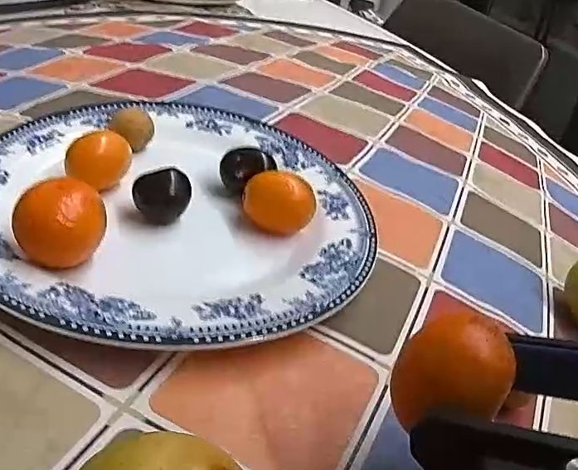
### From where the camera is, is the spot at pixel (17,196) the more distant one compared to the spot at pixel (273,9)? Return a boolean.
False

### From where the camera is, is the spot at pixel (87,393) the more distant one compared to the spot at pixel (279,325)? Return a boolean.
False

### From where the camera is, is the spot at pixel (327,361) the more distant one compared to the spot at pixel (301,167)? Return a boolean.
False

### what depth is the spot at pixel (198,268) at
0.220m.

